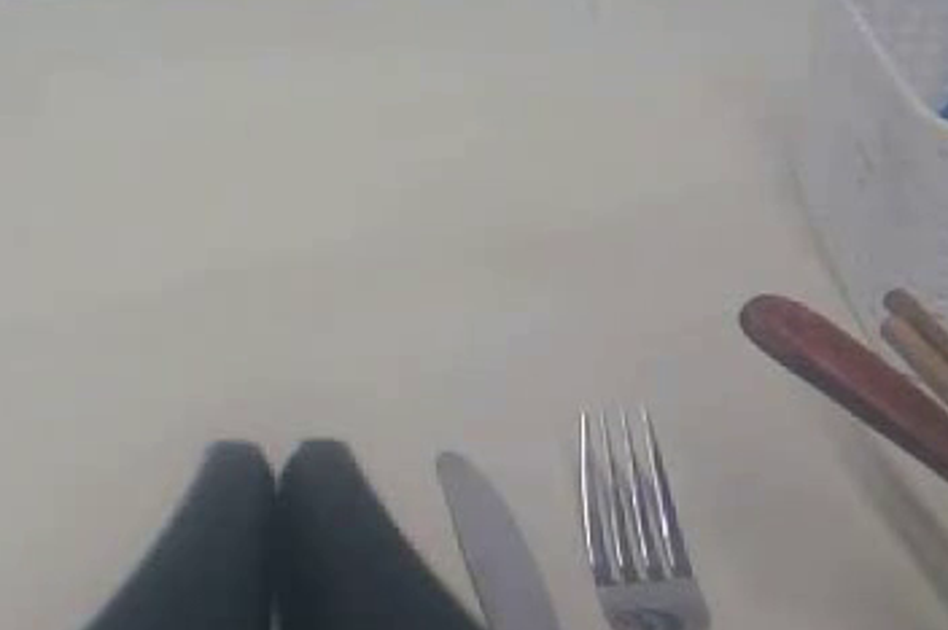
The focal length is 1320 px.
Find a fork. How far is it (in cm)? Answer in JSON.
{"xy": [634, 545], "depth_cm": 35.4}
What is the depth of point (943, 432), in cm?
29.0
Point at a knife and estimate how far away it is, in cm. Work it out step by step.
Location: (510, 585)
Edge pixels: (476, 590), (538, 569)
Apparent size = sqrt((538 - 476)^2 + (590 - 569)^2) = 65 px
Actual size: about 1.7 cm
Depth = focal length * actual size / apparent size = 1320 * 1.7 / 65 = 34.5 cm
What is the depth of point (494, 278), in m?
0.465
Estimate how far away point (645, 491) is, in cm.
37.0
